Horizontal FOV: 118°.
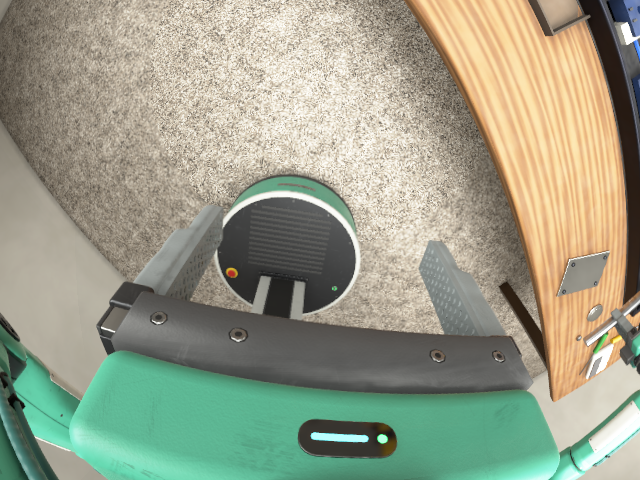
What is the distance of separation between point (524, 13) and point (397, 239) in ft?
3.774

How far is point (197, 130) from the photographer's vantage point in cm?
119.1

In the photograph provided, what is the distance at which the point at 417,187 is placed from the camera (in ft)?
4.280

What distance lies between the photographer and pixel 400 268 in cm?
151.7

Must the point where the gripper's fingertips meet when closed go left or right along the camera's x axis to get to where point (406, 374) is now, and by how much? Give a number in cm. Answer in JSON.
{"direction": "right", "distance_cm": 1.7}

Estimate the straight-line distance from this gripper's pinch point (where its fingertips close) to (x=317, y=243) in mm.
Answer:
975

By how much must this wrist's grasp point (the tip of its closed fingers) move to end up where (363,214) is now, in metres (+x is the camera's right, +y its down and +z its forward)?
(0.191, -0.113, 1.211)

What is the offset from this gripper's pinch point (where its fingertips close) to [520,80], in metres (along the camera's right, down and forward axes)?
(0.347, -0.278, 0.250)

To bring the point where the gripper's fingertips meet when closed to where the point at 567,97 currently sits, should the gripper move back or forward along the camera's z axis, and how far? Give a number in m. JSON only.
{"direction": "forward", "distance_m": 0.252}

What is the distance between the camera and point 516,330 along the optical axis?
69.58 inches

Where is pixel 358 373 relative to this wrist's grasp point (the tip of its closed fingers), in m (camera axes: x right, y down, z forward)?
(0.005, 0.031, -0.099)

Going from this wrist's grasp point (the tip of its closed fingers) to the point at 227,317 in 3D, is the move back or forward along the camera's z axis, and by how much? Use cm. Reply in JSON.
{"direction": "back", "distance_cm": 9.1}

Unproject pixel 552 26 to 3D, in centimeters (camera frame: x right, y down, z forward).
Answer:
(41.6, -38.2, 35.2)

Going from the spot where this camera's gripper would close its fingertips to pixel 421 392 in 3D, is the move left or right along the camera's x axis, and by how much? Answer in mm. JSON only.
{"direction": "right", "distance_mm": 20}

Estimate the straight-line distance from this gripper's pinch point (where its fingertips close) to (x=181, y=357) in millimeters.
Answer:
113

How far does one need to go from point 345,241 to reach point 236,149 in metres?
0.595

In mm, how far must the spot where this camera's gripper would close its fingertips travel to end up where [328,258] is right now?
1011

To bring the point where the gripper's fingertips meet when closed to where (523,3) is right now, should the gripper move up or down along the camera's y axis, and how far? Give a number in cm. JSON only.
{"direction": "up", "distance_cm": 40.5}

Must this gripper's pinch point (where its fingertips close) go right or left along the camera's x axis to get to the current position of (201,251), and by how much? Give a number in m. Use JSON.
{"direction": "left", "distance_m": 0.055}

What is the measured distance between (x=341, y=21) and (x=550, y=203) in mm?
959
